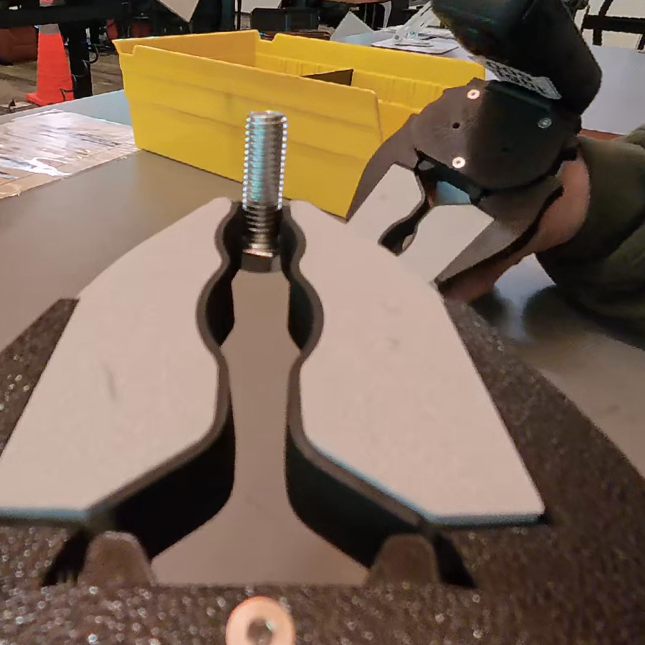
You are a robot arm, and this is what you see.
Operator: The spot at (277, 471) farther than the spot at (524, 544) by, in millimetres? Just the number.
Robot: 160
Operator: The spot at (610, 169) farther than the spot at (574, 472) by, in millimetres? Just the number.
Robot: 217
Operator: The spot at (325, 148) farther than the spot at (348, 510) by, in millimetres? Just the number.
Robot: 335
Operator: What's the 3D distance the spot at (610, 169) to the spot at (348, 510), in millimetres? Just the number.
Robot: 278
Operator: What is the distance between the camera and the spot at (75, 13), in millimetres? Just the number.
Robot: 1839
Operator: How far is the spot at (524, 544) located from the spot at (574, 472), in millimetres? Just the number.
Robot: 13
